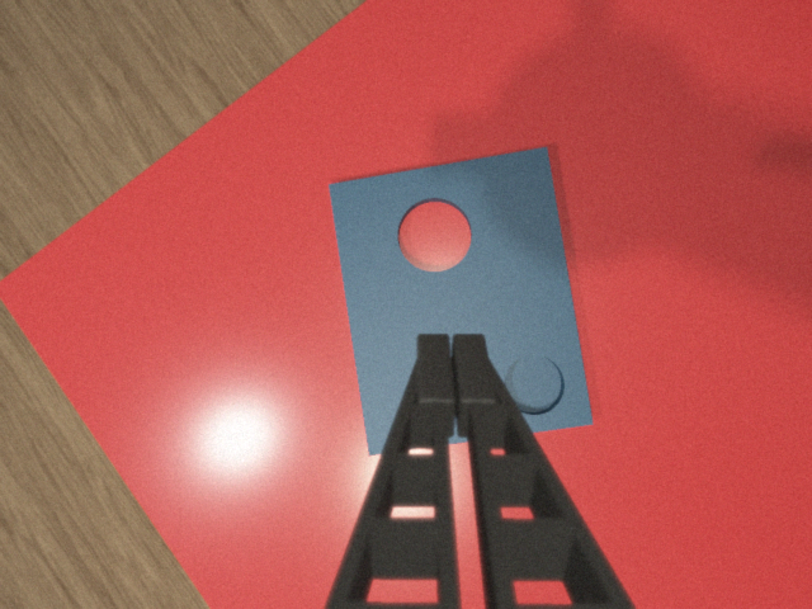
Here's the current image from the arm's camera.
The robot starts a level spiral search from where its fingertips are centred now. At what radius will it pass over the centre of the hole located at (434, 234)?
7 centimetres
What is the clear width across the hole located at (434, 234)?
5 centimetres
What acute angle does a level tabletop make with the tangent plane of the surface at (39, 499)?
0 degrees
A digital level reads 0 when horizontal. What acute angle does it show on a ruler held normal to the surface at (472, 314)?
90 degrees
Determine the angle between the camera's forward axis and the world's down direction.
4 degrees
